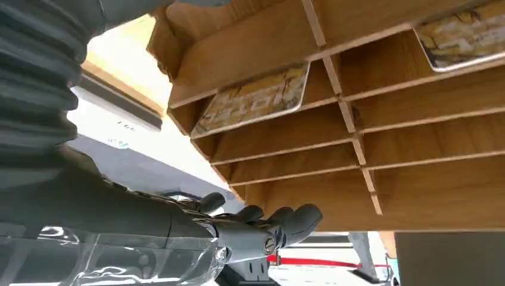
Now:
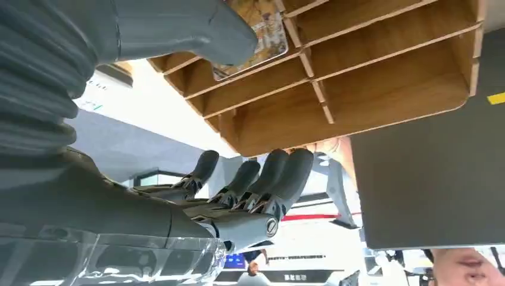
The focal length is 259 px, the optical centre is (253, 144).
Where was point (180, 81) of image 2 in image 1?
[208, 148]
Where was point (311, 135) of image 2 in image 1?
[352, 223]
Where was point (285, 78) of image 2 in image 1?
[329, 159]
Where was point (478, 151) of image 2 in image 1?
out of view
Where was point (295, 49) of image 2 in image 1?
[348, 134]
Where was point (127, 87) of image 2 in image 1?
[155, 131]
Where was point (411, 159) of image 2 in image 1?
[475, 264]
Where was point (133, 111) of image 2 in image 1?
[159, 148]
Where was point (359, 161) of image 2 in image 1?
[404, 250]
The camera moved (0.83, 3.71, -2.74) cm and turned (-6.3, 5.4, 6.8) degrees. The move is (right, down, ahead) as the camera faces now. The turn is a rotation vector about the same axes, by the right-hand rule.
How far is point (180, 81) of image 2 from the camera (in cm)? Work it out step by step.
Same point in image 1: (208, 148)
Lens distortion: small
Without the rotation = (208, 148) rotated by (6.3, -5.4, -6.8) degrees = (181, 126)
Disparity in y = 126 − 81 = 45 px
Pixels from centre = 126 − 144 = -18 px
Depth = (focal length × move down − pixels from centre × move ahead) / disparity = (259 × 3.71 − (-18) × (-2.74)) / 45 = (960.89 − 49.32) / 45 = 911.57 / 45 = 20.3 cm
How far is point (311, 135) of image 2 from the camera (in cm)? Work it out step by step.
Same point in image 1: (352, 223)
Lens distortion: small
Without the rotation = (352, 223) rotated by (6.3, -5.4, -6.8) degrees = (329, 181)
Disparity in y = 181 − 135 = 46 px
Pixels from centre = 181 − 144 = 37 px
Depth = (focal length × move down − pixels from centre × move ahead) / disparity = (259 × 3.71 − 37 × (-2.74)) / 46 = (960.89 − (-101.38)) / 46 = 1062.27 / 46 = 23.1 cm
